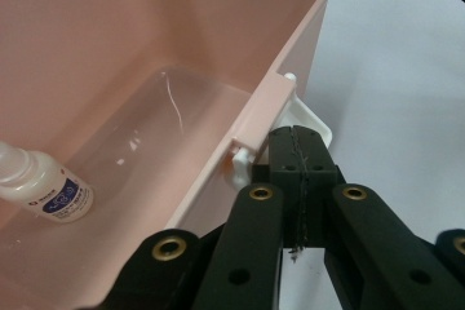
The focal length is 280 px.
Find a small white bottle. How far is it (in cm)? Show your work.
Location: (41, 190)
Edge pixels: (29, 209), (52, 159)
Size in pixels = √((52 - 29)² + (209 - 159)²) = 55 px
Physical size ≈ 3.0 cm
Distance = focal length · physical size / size in pixels = 280 · 3.0 / 55 = 15.3 cm
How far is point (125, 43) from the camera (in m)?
0.231
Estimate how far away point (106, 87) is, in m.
0.228
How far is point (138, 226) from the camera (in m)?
0.196
